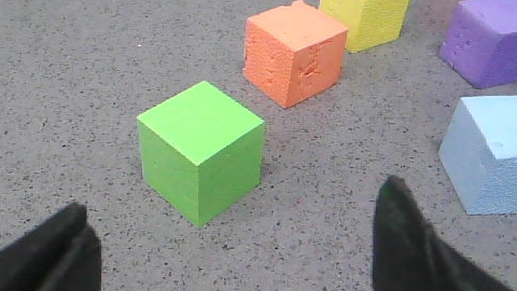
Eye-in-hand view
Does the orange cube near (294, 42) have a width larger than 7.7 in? no
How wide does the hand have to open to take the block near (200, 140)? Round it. 4 in
